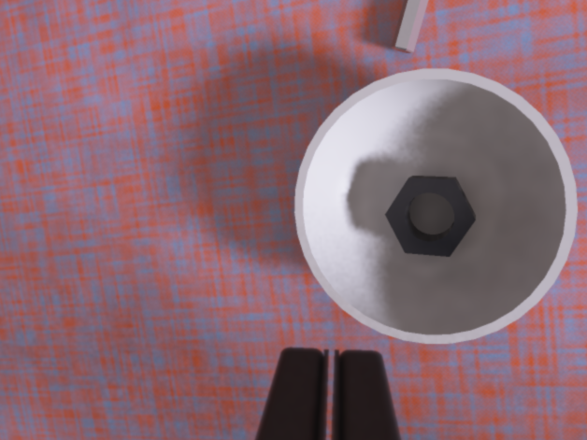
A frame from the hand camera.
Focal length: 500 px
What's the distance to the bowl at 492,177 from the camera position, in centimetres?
16.7 cm
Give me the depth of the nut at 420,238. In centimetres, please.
16.6 cm
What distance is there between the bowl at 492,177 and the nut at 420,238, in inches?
1.3 in
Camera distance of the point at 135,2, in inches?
8.2 in
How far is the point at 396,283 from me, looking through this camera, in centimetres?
17.8 cm
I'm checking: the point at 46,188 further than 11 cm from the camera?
Yes
